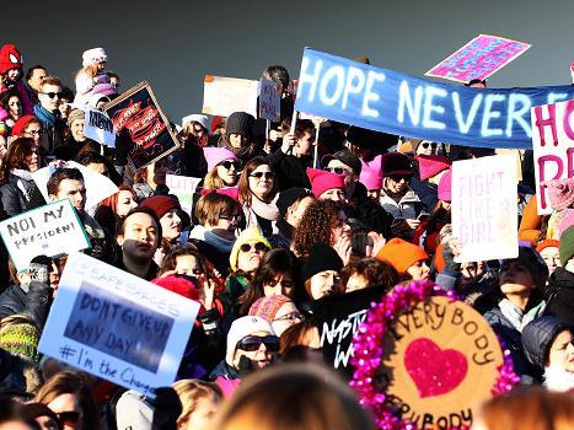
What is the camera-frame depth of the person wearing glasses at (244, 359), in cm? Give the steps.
Edges: (211, 375), (273, 327)
Actual size across the view ≈ 31.5 cm
Size in the image = sqrt((273 - 211)^2 + (375 - 327)^2) = 78 px
Focal length ≈ 2790 px
Depth = focal length * actual size / size in the image = 2790 * 31.5 / 78 = 1126.7 cm
